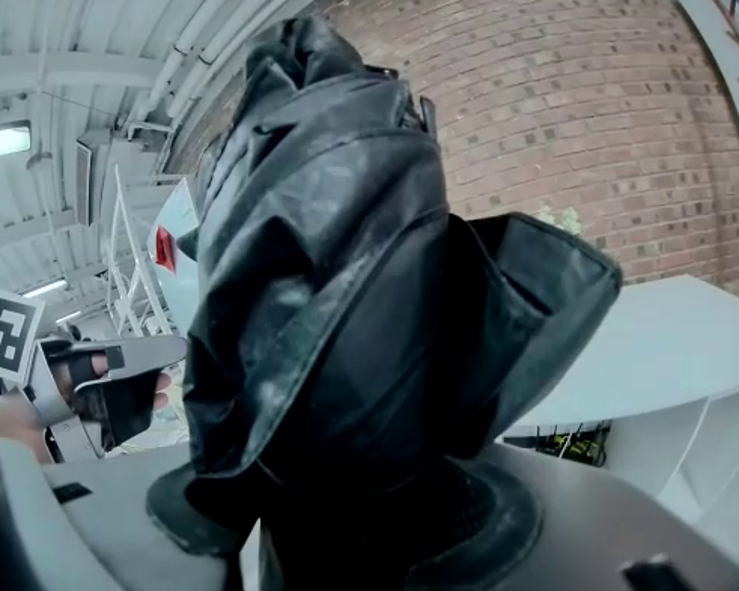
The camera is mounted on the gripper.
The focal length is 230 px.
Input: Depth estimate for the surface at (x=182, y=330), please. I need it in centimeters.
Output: I'd say 75.5 cm.
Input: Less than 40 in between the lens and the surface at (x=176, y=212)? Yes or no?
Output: yes
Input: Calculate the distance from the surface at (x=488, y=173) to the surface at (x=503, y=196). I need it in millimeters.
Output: Roughly 95 mm.
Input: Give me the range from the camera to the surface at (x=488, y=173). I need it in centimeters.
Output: The surface at (x=488, y=173) sits about 72.8 cm away.
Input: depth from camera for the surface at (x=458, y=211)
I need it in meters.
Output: I'd estimate 0.812 m.
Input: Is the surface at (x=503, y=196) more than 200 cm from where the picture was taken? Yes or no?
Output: no
